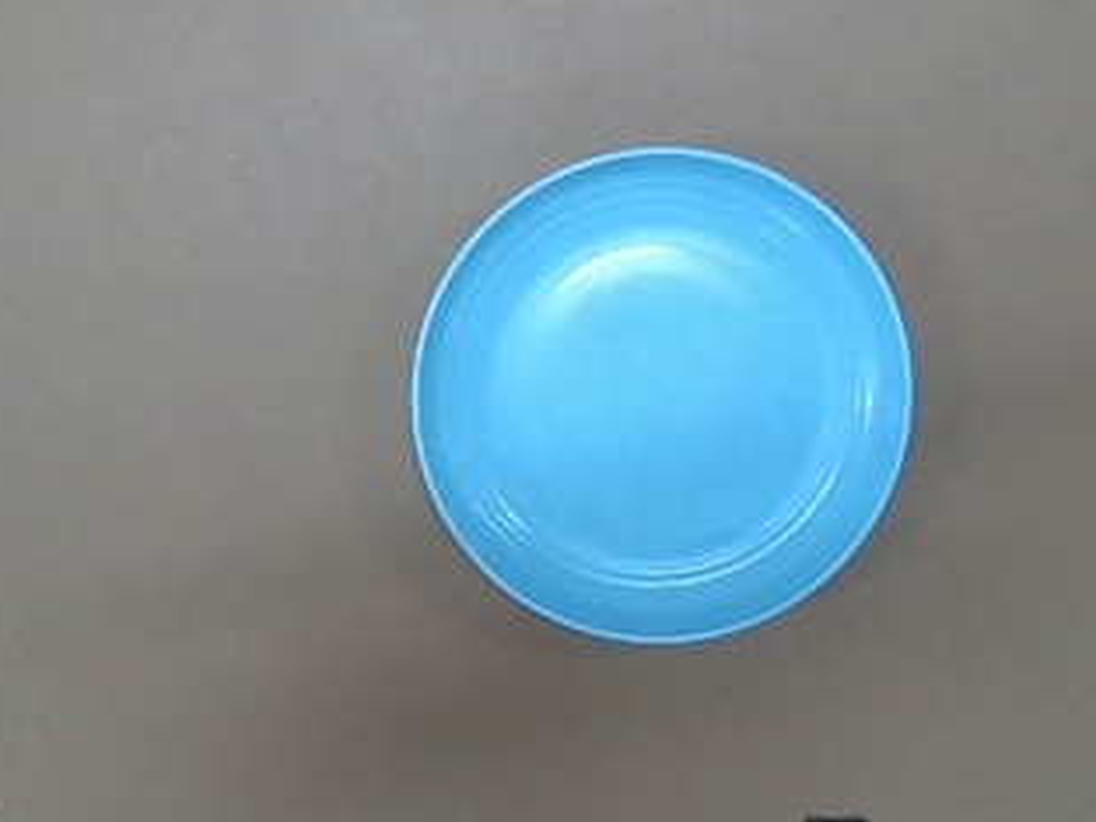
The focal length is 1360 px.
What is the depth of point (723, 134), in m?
0.55
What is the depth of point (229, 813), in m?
0.58
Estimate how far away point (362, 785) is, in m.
0.57
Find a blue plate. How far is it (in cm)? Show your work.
Pixel: (663, 390)
Endpoints: (414, 395), (912, 395)
Apparent span = 912 - 414 = 498 px
Actual span ≈ 19.6 cm
Distance from the camera = focal length × actual span / apparent span = 1360 × 19.6 / 498 = 53.5 cm
